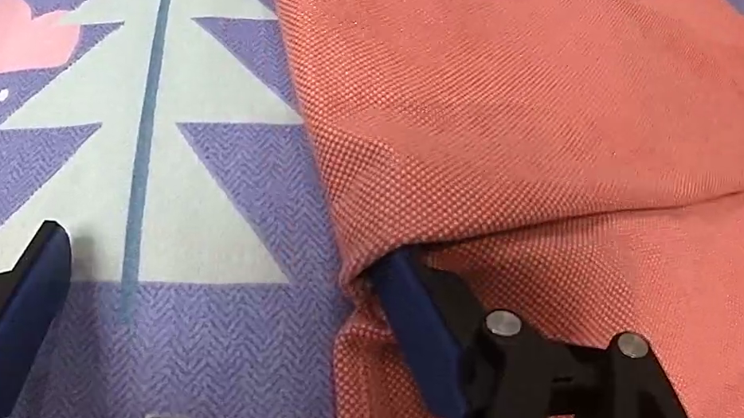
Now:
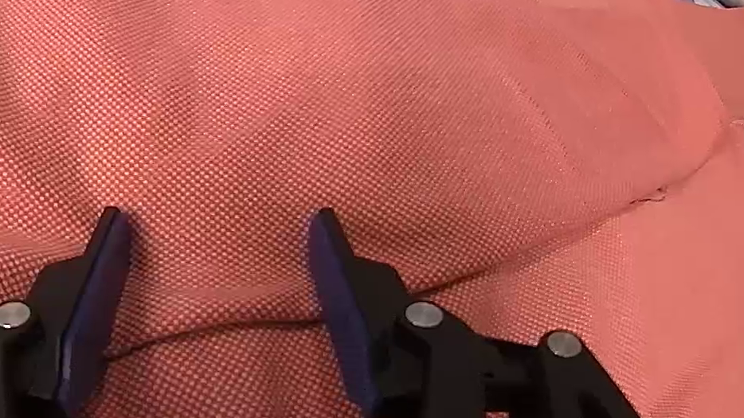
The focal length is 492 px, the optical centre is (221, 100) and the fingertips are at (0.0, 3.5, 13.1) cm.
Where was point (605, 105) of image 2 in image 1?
out of view
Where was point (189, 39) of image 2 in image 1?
[500, 22]
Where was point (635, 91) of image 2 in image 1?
out of view
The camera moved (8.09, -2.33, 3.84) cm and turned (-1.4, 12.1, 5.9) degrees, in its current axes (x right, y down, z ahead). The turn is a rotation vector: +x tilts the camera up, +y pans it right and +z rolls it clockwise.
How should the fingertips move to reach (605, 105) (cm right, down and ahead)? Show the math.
Match in image 1: out of view, so can't triangulate
Depth by eye: about 16.3 cm
Right of the camera: about 16.5 cm
Down from the camera: about 0.2 cm
Offset = (right, down, depth) - fingertips = (16.5, 0.2, 16.3) - (0.0, 3.5, 13.1) = (16.5, -3.3, 3.2) cm
Would the fingertips close on that exact spot? no
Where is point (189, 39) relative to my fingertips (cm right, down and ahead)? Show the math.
Match in image 1: (500, 22)
Lens distortion: too large to triangulate
Depth by eye: about 15.0 cm
Right of the camera = (x - centre x) * depth / focal length = (189 - 221) * 15.0 / 492 = -1.0 cm
Down from the camera = (y - centre y) * depth / focal length = (39 - 100) * 15.0 / 492 = -1.9 cm
Offset = (right, down, depth) - fingertips = (-1.0, -1.9, 15.0) - (0.0, 3.5, 13.1) = (-1.0, -5.4, 1.9) cm
Would the fingertips close on that exact spot? no
